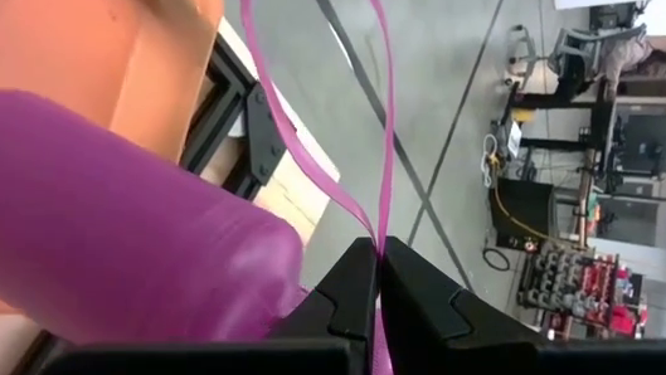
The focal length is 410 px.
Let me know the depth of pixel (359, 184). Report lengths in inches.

83.6 inches

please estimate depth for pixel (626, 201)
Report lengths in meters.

4.625 meters

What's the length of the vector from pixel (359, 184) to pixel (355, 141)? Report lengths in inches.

9.0 inches

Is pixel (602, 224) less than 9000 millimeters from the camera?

yes

